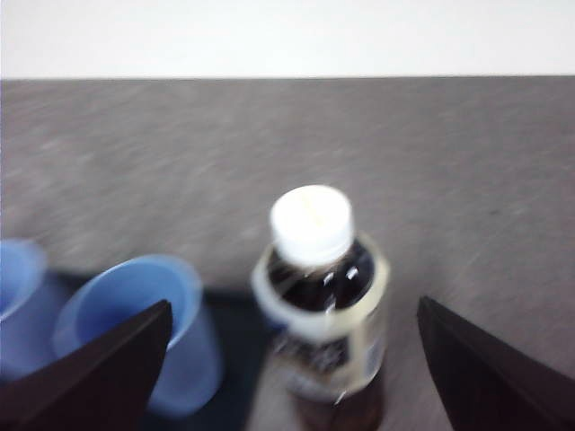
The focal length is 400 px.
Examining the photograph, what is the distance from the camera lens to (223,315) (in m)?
0.358

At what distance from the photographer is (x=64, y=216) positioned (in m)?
0.467

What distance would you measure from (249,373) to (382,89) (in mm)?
449

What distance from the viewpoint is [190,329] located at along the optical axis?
0.242m

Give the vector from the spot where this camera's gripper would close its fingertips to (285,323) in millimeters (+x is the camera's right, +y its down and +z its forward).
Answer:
(-5, 16, 45)

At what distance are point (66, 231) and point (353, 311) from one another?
1.315 ft

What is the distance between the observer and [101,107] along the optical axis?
0.633 metres

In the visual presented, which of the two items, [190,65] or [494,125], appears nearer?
[494,125]

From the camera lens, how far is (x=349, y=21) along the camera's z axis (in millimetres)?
575

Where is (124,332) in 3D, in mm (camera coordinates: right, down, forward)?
(-41, 29, 98)

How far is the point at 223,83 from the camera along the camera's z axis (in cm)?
65.4

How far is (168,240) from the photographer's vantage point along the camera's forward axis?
42.9 cm

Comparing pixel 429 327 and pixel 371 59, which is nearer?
pixel 429 327

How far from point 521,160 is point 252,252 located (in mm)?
321

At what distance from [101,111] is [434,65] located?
1.665ft

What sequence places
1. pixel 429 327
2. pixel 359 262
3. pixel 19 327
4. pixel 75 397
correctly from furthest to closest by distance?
1. pixel 19 327
2. pixel 359 262
3. pixel 429 327
4. pixel 75 397

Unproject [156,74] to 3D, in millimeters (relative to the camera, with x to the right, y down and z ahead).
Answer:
(-232, -236, 685)

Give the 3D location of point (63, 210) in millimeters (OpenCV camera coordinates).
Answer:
(-270, -4, 475)

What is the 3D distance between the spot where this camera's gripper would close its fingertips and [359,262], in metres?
0.049

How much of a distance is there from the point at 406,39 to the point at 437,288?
38.6 centimetres

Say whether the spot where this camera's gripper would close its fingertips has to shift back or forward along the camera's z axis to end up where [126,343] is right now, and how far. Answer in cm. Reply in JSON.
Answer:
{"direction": "back", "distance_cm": 2.9}

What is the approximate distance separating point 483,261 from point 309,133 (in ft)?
0.893

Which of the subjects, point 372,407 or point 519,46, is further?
point 519,46

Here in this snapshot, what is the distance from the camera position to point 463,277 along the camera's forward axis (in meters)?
0.364

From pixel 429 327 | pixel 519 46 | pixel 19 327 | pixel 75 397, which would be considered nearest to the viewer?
pixel 75 397

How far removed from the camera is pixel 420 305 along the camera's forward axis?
12.0cm

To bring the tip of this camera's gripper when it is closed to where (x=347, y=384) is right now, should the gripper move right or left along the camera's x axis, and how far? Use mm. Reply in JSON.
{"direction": "right", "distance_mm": 25}
